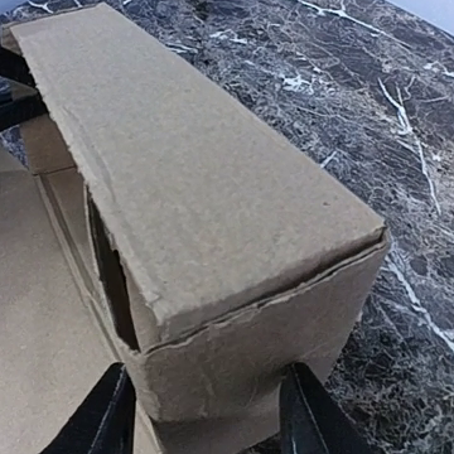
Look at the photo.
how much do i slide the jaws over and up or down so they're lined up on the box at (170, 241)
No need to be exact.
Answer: It needs 1 cm to the left and 4 cm up.
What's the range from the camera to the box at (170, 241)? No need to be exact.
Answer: I'd estimate 8 cm.
